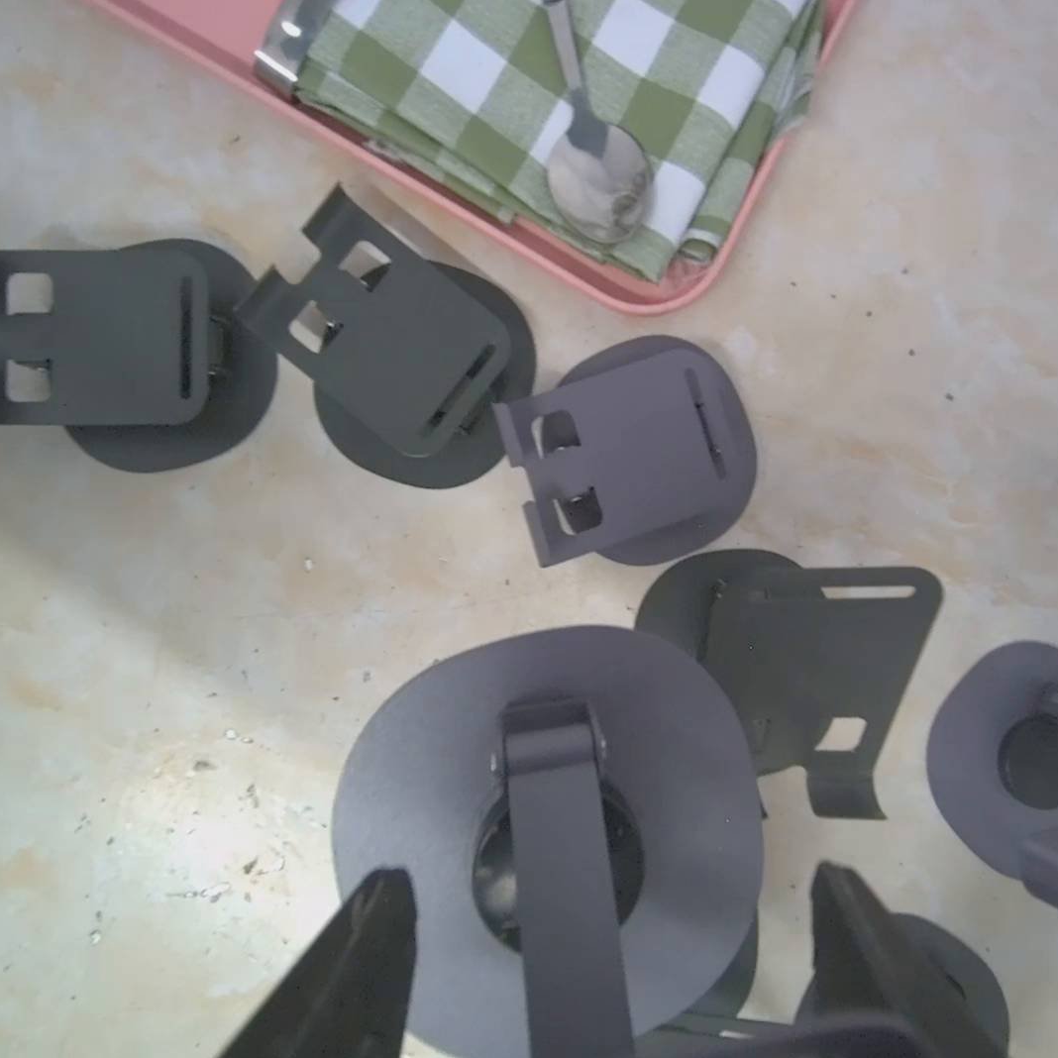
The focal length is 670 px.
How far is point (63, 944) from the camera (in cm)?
23.9
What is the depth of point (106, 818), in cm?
24.3
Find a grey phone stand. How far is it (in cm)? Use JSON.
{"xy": [555, 798], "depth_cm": 11.1}
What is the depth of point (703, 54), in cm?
26.3
